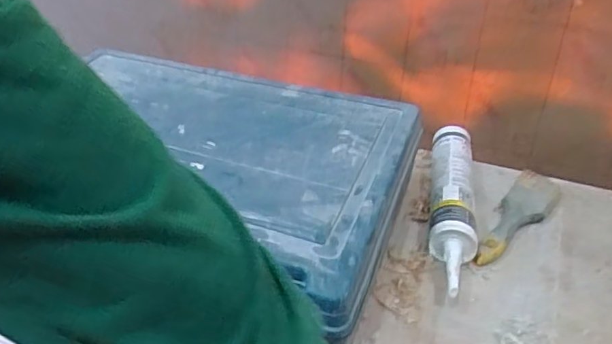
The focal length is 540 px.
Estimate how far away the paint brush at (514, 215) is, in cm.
63.6
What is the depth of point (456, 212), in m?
0.60
